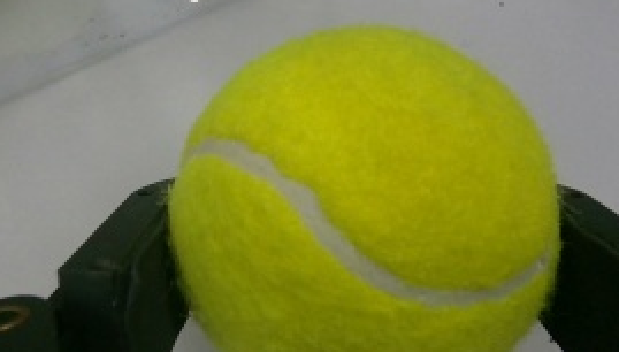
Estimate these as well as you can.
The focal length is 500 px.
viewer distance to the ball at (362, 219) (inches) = 2.4
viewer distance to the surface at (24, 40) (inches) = 6.8
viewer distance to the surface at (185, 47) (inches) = 6.9
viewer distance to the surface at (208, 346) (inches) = 5.3
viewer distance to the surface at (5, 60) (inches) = 6.6
